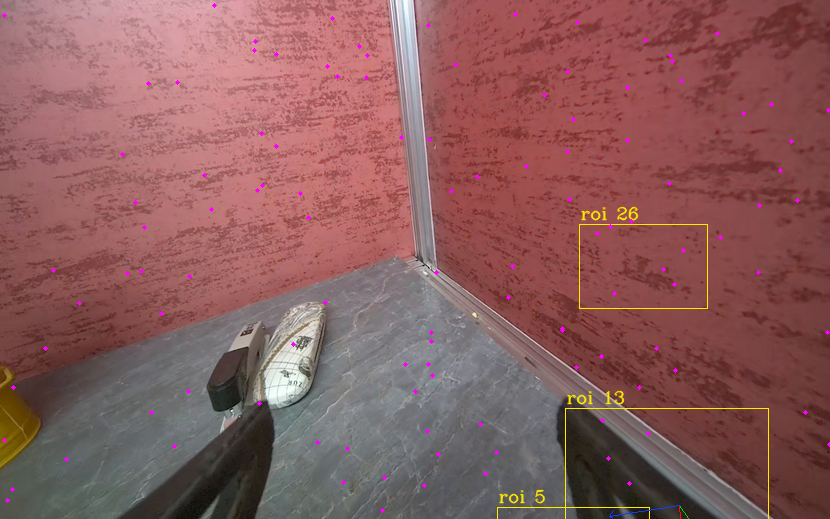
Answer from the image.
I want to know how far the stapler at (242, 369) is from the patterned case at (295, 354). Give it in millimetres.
52 millimetres.
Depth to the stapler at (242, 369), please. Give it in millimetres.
294 millimetres.
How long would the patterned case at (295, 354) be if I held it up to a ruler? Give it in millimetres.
142 millimetres.
